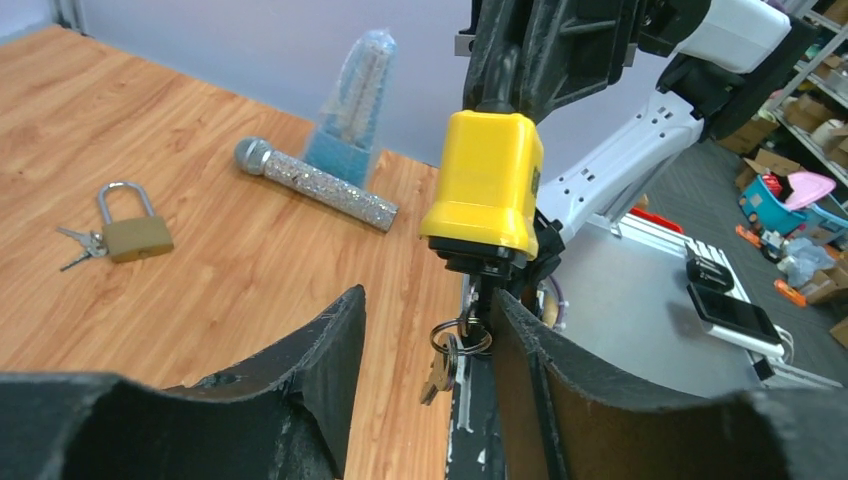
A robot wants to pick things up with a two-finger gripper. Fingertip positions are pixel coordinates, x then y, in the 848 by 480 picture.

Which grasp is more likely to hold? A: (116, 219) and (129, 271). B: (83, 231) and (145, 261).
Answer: A

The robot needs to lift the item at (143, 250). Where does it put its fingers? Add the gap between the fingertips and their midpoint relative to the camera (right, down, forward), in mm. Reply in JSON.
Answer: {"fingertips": [[90, 253], [182, 235]], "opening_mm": 85, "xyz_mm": [-314, 0, 460]}

